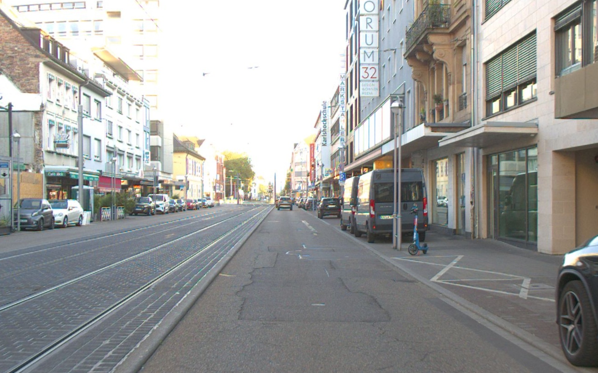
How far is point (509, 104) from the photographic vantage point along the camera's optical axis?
2345 centimetres

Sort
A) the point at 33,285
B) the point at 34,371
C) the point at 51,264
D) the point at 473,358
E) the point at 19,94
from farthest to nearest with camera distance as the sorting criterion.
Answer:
1. the point at 19,94
2. the point at 51,264
3. the point at 33,285
4. the point at 473,358
5. the point at 34,371

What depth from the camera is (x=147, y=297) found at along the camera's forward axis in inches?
421

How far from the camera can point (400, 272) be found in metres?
16.0

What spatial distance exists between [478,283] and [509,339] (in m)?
5.37

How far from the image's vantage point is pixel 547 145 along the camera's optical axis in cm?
1948

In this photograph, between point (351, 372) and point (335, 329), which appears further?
point (335, 329)

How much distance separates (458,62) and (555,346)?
23.0 metres

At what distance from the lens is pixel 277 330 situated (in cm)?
854

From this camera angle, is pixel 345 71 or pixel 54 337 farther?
pixel 345 71

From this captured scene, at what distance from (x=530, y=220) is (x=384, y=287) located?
996cm

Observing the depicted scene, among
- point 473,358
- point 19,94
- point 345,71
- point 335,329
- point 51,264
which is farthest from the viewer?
point 345,71

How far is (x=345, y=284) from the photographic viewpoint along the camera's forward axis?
13.5 m

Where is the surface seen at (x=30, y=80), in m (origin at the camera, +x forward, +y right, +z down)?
(50.22, -18.16, -6.81)

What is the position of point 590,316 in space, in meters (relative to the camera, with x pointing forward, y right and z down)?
(6.60, 2.63, 1.12)

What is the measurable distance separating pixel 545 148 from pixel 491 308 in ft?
34.1

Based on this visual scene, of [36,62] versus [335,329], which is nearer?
[335,329]

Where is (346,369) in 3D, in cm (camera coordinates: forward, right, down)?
(678, 43, 161)

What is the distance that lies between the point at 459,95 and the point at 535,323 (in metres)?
21.3

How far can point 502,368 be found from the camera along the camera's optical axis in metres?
6.73

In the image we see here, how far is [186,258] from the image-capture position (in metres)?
17.6

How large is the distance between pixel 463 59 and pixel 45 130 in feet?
105

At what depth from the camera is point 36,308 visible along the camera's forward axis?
383 inches
